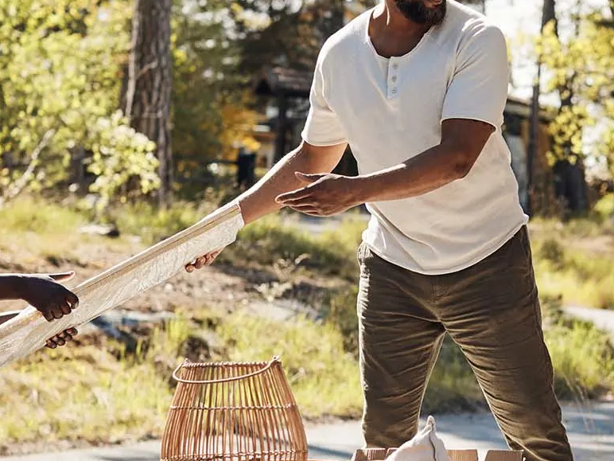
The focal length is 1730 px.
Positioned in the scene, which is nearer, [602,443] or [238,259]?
[602,443]

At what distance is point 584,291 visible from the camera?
14.3m

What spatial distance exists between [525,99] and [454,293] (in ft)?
109

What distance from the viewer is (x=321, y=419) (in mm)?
9117

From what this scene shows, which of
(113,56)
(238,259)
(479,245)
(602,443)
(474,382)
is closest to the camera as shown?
(479,245)

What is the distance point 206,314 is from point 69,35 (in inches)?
284

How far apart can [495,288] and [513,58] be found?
12.1 m

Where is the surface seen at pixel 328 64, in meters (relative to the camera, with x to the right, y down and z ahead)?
(0.06, -0.44, 4.54)

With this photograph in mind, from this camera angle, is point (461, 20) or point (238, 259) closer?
point (461, 20)

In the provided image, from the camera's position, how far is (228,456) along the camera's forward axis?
3.76m

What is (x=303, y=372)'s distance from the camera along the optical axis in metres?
9.71

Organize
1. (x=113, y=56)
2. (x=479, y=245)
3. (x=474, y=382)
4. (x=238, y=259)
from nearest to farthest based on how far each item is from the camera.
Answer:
(x=479, y=245)
(x=474, y=382)
(x=238, y=259)
(x=113, y=56)

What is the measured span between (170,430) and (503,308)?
964 mm

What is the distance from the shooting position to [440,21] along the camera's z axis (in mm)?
4336

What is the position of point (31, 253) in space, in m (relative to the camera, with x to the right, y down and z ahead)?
(-1.82, 0.15, 11.78)

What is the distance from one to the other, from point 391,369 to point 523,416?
1.24 ft

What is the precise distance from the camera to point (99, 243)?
12158mm

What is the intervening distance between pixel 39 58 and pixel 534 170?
1642 centimetres

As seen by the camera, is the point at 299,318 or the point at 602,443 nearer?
the point at 602,443

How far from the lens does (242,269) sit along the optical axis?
40.1 ft

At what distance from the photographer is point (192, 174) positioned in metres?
30.2

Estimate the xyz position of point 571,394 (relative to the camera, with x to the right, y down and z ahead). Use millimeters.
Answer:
(1551, 966, 10065)

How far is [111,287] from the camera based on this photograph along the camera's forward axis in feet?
13.3
